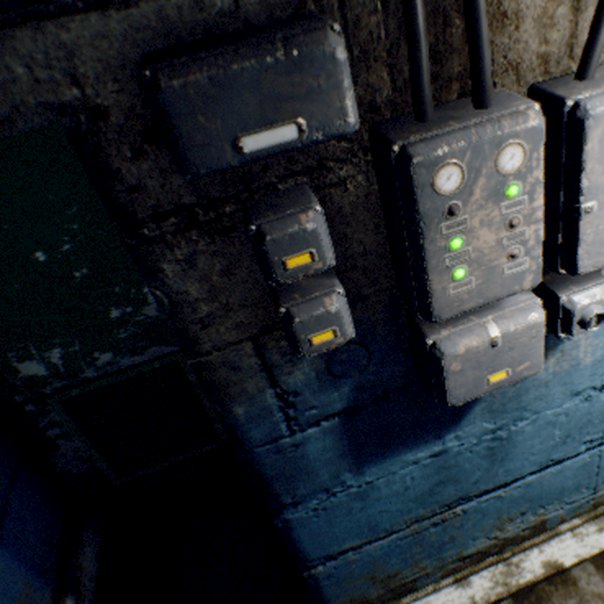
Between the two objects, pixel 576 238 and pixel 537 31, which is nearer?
pixel 537 31

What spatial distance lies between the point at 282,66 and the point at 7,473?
7.63 feet

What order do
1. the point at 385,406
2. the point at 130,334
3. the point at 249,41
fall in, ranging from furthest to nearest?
the point at 130,334 → the point at 385,406 → the point at 249,41

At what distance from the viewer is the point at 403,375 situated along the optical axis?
53.6 inches

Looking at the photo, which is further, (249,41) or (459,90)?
(459,90)

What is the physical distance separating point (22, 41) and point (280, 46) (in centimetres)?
37

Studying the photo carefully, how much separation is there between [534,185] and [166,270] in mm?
724

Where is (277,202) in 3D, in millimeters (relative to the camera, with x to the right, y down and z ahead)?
(-37, -186, 982)

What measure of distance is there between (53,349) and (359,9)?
1.96 metres

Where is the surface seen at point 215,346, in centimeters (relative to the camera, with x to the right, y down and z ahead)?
(-18, 9, 119)

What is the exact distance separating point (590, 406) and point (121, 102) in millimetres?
1600

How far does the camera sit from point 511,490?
1.79 m

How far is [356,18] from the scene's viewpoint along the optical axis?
87cm

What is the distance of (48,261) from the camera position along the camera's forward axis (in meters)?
2.12

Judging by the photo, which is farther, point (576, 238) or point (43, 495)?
point (43, 495)

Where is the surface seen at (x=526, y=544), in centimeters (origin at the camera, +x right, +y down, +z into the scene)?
(91, 97, 201)

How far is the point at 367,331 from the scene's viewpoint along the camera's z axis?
1.25 meters

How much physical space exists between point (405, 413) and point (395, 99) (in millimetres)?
855

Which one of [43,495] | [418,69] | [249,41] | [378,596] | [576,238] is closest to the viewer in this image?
[249,41]

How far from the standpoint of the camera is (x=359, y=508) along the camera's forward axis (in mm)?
1638

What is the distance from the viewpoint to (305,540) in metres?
1.67

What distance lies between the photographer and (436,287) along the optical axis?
101 cm

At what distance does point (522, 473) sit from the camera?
5.75 feet
